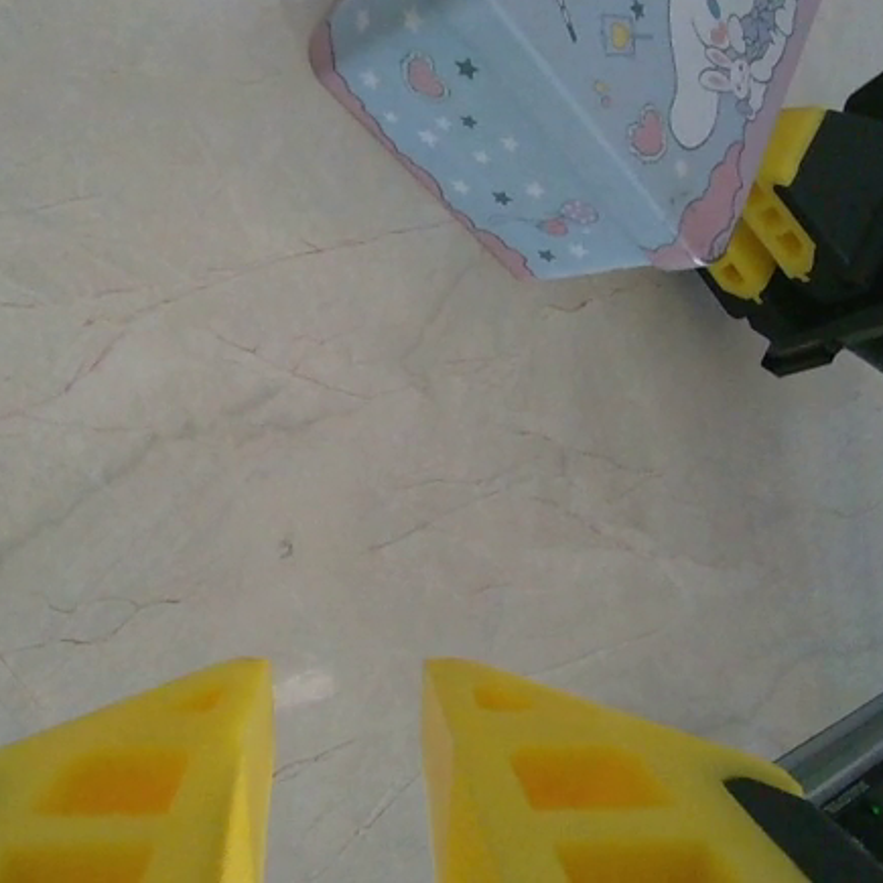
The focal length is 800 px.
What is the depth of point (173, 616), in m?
0.227
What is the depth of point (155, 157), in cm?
22.2
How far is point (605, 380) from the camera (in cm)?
33.1
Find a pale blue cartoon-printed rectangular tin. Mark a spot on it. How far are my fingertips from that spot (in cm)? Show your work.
Where the fingertips would meet: pixel (348, 700), depth ≈ 9.3 cm
Pale blue cartoon-printed rectangular tin: pixel (571, 70), depth ≈ 20.8 cm
Ahead = object depth - fingertip depth = 20.8 - 9.3 = 11.5 cm
Right of the fingertips ≈ 6.0 cm
Down from the fingertips ≈ -12.2 cm
Distance = √(ahead² + right² + down²) = √(11.5² + 6.0² + (-12.2)²) = 17.8 cm
